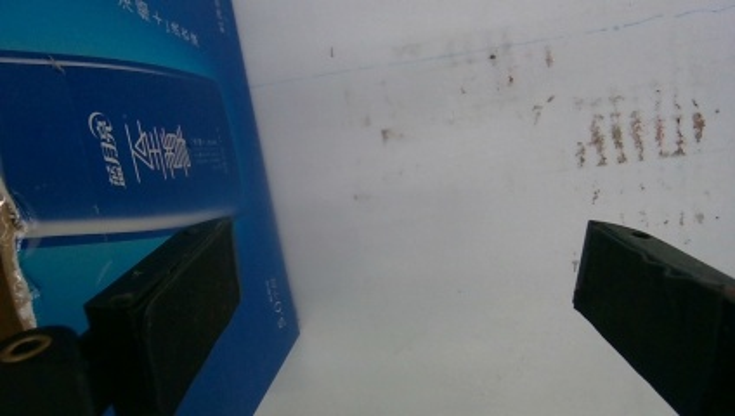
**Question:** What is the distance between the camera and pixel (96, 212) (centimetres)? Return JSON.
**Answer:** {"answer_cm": 10}

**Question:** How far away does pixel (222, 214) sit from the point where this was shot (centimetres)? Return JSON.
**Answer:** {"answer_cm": 17}

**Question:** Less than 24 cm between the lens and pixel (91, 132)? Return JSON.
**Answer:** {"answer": true}

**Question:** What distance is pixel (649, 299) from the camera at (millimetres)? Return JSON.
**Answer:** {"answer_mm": 69}

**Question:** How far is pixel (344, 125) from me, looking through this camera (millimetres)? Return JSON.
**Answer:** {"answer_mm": 231}

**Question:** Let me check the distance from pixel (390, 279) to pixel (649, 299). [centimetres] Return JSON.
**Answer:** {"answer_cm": 18}

